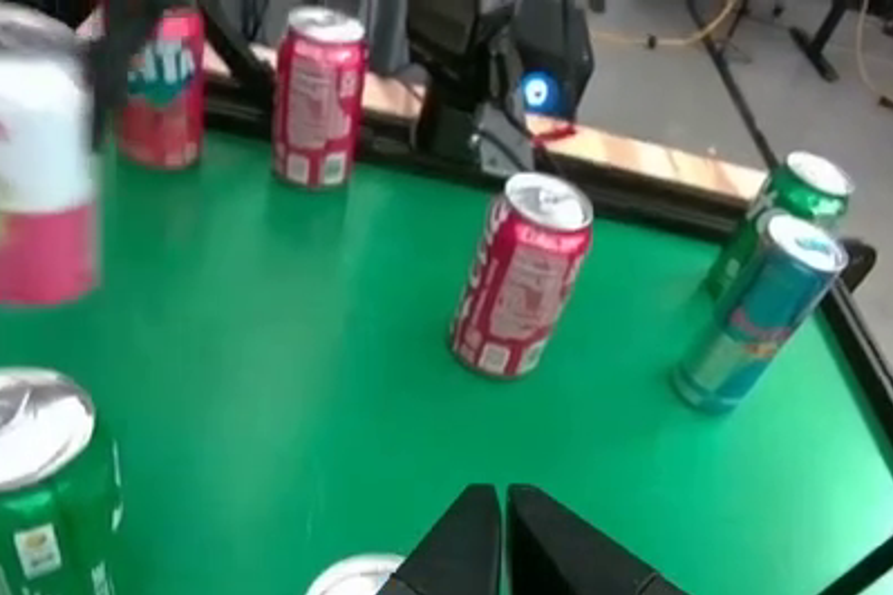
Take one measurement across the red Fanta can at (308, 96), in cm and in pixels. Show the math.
Physical size ≈ 6.3 cm
Opposite edges: (275, 94), (360, 100)
Apparent size = √((360 - 275)² + (100 - 94)²) = 85 px
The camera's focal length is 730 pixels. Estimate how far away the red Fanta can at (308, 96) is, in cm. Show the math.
Depth = focal length · physical size / apparent size = 730 · 6.3 / 85 = 54.1 cm
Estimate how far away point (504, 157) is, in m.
0.659
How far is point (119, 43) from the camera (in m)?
0.290
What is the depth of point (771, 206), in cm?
56.0
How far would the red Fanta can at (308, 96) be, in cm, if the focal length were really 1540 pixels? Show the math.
Depth = focal length · physical size / apparent size = 1540 · 6.3 / 85 = 114.1 cm
